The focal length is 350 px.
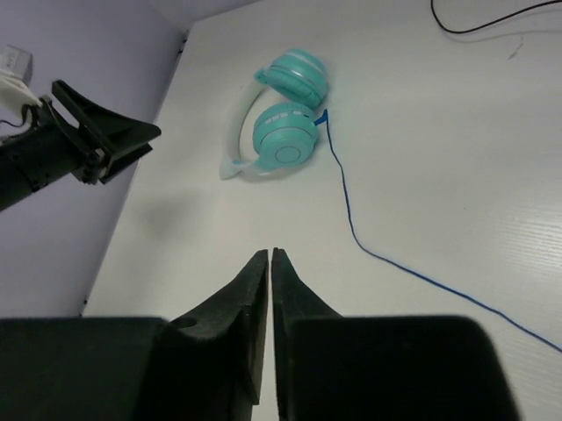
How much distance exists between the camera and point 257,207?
0.499 m

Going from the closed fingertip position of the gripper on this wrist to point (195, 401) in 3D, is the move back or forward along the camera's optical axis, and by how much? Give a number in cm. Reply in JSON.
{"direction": "back", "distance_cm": 10.8}

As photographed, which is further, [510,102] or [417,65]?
[417,65]

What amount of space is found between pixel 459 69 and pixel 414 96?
5.4 centimetres

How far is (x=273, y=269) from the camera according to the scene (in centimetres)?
11.9

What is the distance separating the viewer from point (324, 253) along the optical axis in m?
0.416

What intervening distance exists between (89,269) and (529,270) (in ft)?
2.565

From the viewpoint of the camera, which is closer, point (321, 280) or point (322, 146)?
point (321, 280)

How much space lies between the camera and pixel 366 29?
1.592ft

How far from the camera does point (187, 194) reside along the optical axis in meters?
0.602

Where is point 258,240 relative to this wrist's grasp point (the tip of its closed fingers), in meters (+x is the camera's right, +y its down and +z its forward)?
(-0.028, 0.019, 0.330)

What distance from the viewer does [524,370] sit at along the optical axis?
0.278 meters

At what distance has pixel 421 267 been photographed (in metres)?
0.348

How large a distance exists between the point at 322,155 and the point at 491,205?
0.209 m

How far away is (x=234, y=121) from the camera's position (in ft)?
1.932

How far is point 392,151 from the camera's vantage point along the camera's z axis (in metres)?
0.405

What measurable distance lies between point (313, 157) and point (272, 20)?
31.6cm

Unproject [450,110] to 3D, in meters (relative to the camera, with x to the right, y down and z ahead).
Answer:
(0.184, -0.113, 0.380)

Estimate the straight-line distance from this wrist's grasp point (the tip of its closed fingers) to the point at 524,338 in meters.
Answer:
0.260

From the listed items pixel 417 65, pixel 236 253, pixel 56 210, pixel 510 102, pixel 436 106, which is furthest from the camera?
pixel 56 210

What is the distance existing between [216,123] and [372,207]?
13.75 inches

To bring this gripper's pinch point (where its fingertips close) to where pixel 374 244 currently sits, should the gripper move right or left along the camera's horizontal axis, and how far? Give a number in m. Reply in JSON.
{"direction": "right", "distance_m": 0.107}

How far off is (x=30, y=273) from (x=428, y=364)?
817 millimetres

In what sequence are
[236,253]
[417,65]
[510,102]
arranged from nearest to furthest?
[510,102], [417,65], [236,253]

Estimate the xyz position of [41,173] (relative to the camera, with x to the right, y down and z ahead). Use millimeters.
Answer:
(-253, -42, 361)

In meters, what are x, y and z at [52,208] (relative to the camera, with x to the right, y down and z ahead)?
(-0.457, -0.010, 0.681)

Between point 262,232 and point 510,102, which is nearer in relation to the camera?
point 510,102
